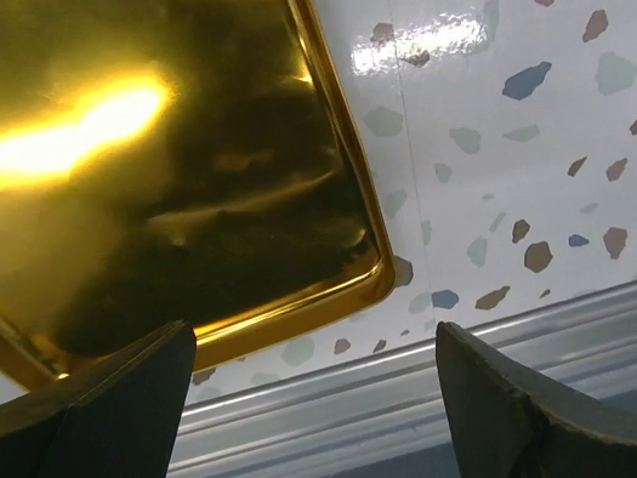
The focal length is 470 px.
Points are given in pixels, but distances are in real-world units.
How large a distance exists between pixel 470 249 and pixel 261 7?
0.14 meters

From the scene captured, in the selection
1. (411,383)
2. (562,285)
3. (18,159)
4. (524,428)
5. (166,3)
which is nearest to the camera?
(524,428)

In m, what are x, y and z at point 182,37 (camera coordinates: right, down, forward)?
(-0.045, -0.066, 0.159)

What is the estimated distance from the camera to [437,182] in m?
0.20

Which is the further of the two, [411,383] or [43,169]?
[411,383]

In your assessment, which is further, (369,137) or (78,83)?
(369,137)

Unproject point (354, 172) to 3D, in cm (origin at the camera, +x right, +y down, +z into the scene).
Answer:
(1.5, -2.7, 19.2)

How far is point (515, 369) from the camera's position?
99 mm

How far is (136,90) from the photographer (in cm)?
16.6

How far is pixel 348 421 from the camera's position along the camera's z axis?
0.893 ft

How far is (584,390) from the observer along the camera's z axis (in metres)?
0.28

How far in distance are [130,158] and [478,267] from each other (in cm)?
16.1

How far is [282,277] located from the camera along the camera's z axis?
0.704 feet

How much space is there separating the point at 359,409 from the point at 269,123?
0.17m

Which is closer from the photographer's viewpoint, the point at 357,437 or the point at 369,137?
the point at 369,137

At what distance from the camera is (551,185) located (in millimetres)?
206

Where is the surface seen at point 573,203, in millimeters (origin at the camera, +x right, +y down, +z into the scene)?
(118, -17, 213)

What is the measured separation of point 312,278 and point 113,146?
0.10 m

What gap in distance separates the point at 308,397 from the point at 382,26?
18.8 cm

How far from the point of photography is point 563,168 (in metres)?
0.20

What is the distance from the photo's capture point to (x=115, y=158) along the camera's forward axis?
17.7 cm

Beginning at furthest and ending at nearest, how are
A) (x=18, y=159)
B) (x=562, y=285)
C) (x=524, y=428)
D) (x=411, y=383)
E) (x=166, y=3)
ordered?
(x=411, y=383), (x=562, y=285), (x=18, y=159), (x=166, y=3), (x=524, y=428)

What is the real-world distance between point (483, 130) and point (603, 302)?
13.2 centimetres
